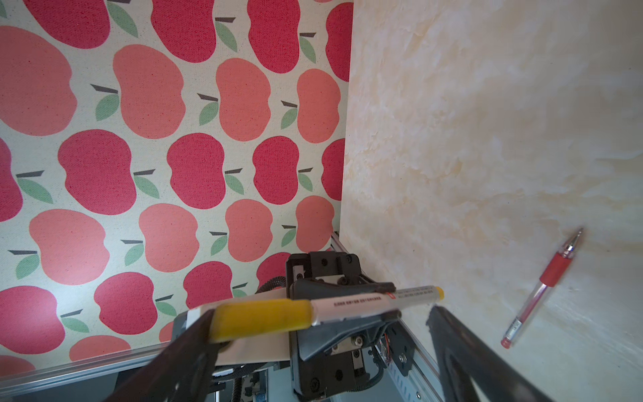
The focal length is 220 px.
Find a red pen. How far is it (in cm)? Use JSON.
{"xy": [563, 257], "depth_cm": 18.8}
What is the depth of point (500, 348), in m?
0.247
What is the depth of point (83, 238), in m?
0.537
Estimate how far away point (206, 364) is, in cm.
8.4
